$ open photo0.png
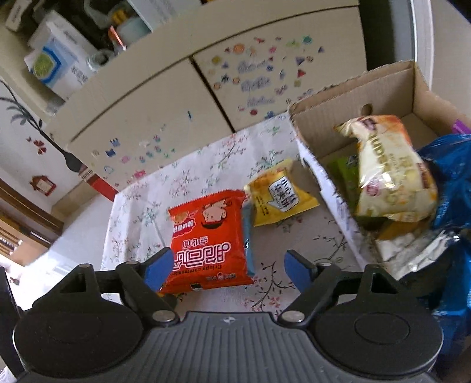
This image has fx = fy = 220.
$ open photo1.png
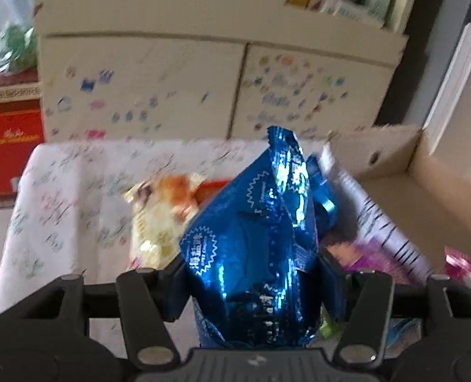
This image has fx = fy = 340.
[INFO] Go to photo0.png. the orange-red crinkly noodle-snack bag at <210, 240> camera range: 8 inches.
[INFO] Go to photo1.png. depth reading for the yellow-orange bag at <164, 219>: 10 inches.
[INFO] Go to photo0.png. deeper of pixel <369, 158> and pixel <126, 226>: Pixel <126, 226>.
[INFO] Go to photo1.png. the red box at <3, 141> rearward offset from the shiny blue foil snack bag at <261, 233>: 18 inches.
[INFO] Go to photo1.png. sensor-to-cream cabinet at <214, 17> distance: 15 inches.
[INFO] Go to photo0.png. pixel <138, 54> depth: 9 inches.
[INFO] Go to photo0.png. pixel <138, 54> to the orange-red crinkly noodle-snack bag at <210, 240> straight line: 10 inches.
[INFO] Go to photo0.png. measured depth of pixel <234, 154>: 13 inches.
